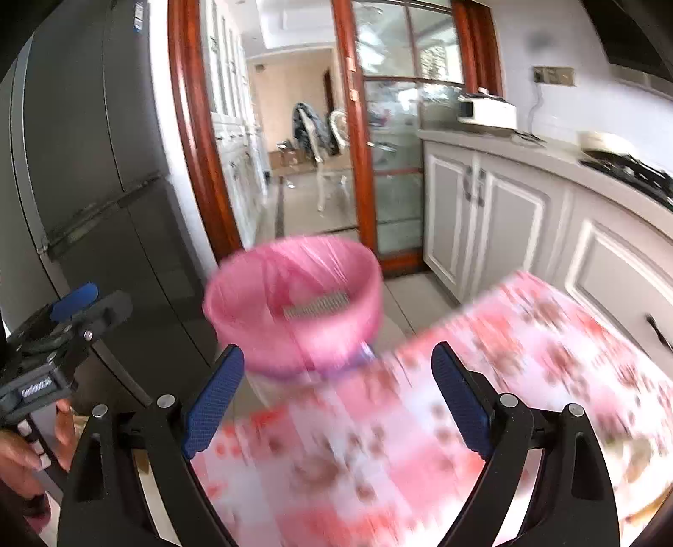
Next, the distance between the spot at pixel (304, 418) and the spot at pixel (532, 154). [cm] 72.2 centimetres
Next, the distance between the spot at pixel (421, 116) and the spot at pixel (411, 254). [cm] 78.2 centimetres
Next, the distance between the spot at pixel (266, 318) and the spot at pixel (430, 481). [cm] 35.2 centimetres
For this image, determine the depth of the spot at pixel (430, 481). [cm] 16.5 centimetres
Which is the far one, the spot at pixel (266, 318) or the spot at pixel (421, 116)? the spot at pixel (421, 116)
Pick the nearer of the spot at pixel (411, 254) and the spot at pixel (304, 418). the spot at pixel (304, 418)
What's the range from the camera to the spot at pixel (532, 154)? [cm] 46.4 centimetres
